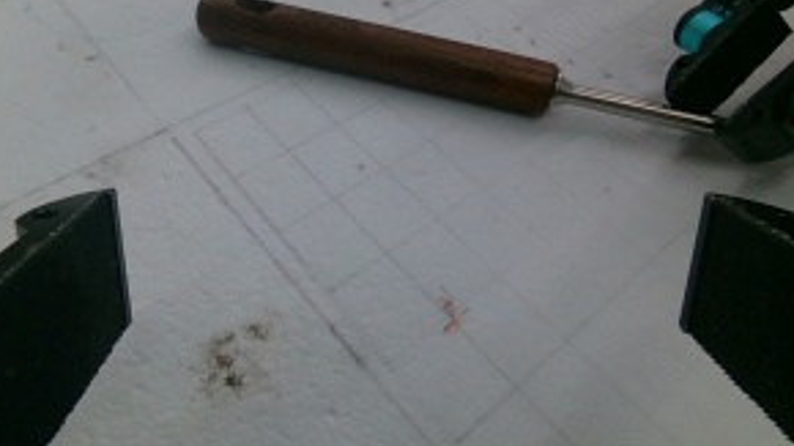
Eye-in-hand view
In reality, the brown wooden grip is 1.8 cm wide.
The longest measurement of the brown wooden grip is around 12.5 cm.
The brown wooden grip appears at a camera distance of 19.9 cm.
